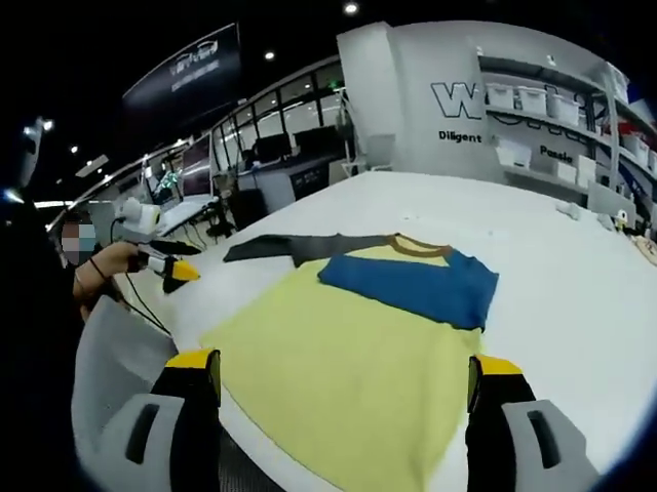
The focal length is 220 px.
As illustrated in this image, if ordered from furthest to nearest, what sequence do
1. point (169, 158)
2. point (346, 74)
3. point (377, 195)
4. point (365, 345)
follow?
point (169, 158) > point (346, 74) > point (377, 195) > point (365, 345)

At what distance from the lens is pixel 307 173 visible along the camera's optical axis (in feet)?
7.49

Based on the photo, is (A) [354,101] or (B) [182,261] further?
(A) [354,101]

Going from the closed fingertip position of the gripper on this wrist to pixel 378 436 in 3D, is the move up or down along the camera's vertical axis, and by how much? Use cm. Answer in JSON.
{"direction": "down", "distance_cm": 12.2}

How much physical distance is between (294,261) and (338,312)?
0.18 m

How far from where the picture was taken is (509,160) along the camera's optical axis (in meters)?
1.46

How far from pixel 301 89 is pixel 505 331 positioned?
14.432ft

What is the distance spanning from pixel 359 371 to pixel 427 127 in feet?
9.03

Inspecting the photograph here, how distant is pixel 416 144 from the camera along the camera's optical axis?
234.0cm

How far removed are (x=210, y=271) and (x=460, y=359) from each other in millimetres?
551

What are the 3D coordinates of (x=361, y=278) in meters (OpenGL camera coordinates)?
(0.036, -0.038, -0.371)

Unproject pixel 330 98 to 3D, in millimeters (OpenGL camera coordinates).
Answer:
(-184, 2688, -2977)

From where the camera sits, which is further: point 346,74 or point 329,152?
point 329,152

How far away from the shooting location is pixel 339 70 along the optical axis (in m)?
2.57

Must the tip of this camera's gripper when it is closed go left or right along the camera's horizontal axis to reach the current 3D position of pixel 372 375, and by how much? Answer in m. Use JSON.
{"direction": "right", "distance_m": 0.025}

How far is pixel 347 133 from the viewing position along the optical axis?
7.714 feet

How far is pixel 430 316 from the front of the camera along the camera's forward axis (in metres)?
0.28

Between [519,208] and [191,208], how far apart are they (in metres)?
1.15

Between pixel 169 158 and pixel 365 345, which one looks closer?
pixel 365 345

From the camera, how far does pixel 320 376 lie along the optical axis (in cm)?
22.8

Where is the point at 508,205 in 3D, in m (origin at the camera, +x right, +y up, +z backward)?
(0.579, 0.176, -0.569)

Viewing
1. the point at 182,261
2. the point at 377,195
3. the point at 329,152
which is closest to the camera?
the point at 182,261

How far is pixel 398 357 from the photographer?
0.23 m

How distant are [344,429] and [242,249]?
506mm

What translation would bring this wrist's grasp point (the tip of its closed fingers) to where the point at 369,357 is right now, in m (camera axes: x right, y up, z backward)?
(0.023, -0.068, -0.115)

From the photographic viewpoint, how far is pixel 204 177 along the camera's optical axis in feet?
1.99

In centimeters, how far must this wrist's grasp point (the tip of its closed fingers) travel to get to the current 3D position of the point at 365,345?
14.5
